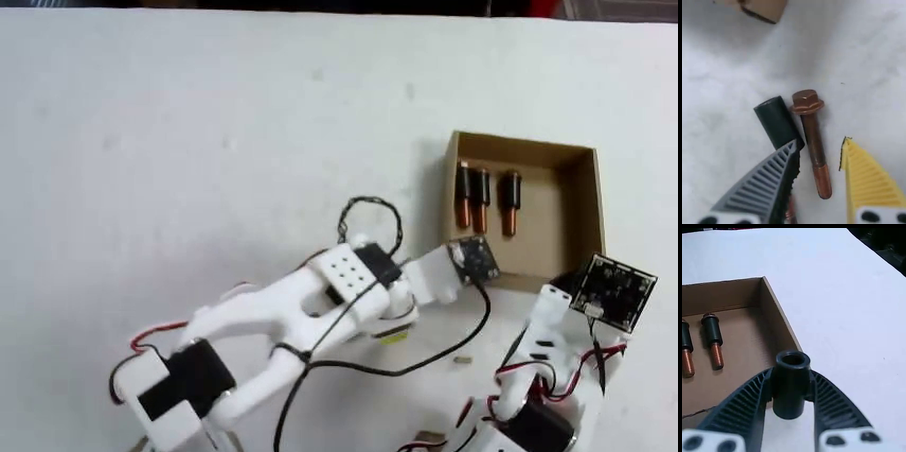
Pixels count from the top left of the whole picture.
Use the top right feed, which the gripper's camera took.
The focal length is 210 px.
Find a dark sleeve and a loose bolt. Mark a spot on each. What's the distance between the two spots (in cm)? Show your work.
Dark sleeve: at (777, 122), depth ~ 12.6 cm
Loose bolt: at (813, 140), depth ~ 13.3 cm
Offset across the image ~ 2.5 cm
Depth offset = 13.3 - 12.6 = 0.7 cm
Distance = sqrt(offset across the image**2 + depth offset**2) = sqrt(2.5**2 + 0.7**2) = 2.6 cm
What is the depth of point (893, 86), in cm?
12.7
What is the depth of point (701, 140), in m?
0.145
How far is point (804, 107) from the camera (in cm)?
12.4
